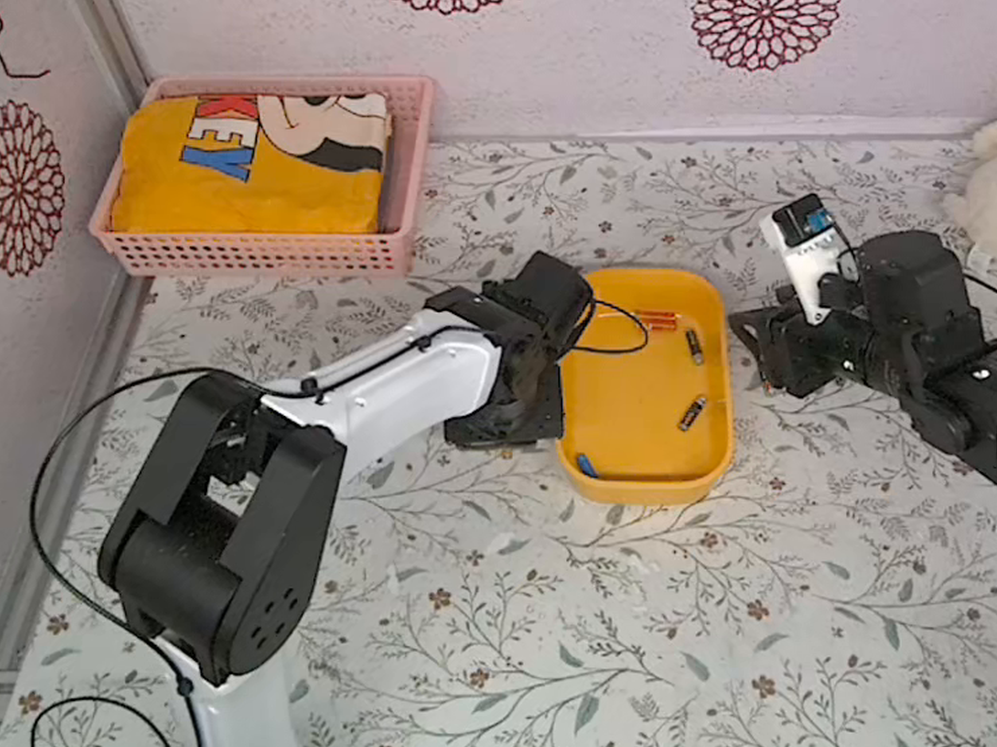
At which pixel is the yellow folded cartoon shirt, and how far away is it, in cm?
(315, 162), 112.1 cm
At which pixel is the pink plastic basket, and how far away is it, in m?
(210, 174), 1.092 m
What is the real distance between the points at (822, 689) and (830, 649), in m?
0.03
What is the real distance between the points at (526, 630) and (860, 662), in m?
0.29
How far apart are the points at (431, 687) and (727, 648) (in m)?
0.25
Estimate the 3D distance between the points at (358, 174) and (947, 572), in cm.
72.3
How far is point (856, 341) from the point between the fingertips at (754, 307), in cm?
14.5
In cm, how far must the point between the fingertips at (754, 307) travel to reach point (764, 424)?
18.7
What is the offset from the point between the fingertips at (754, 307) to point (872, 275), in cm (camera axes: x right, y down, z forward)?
5.0, -3.5, -18.9
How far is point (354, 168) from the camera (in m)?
1.12
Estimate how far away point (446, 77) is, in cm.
120.8
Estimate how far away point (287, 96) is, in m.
1.20
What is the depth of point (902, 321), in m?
0.67
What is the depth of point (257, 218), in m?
1.06
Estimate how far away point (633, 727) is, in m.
0.82
